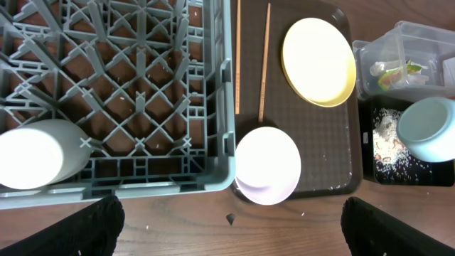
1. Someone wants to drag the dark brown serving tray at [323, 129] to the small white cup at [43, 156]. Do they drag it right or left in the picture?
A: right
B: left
B
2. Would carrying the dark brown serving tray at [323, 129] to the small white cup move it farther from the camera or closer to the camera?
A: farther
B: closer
B
